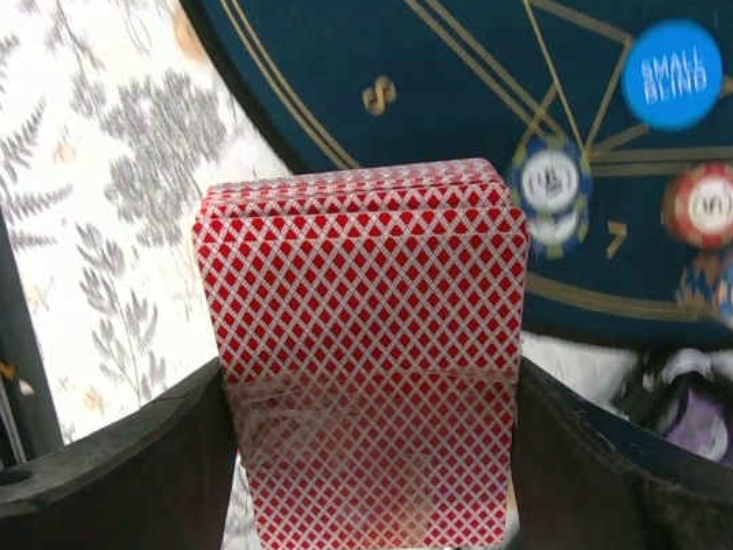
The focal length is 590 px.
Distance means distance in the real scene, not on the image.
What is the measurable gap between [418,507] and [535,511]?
0.037m

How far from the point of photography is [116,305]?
0.306 m

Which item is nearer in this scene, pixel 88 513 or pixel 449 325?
pixel 88 513

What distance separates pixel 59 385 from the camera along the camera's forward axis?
1.019 ft

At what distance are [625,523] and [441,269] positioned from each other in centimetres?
5.6

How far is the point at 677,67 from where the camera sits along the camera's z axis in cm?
29.4

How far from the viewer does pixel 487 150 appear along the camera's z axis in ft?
0.983

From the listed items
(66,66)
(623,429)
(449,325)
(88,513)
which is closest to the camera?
(88,513)

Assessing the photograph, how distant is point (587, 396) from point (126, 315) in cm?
25.3

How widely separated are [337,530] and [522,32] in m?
0.250

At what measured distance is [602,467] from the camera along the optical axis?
0.078m

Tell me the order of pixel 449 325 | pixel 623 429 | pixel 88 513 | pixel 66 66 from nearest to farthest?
1. pixel 88 513
2. pixel 623 429
3. pixel 449 325
4. pixel 66 66

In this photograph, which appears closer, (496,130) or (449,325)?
(449,325)

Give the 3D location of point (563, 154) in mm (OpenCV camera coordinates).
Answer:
(93, -57, 279)

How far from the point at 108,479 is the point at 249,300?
0.049m

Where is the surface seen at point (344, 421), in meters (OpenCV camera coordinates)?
(-0.005, 0.032, 0.130)

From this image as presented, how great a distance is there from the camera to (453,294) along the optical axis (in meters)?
0.116

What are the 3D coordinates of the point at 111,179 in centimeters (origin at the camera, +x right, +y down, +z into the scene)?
(-12.7, -4.7, 29.7)

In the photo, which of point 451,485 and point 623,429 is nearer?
point 623,429

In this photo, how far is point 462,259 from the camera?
11.3 centimetres

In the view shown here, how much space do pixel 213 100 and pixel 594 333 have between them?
23.2cm

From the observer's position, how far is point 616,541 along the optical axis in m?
0.073

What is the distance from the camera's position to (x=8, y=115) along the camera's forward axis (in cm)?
29.1
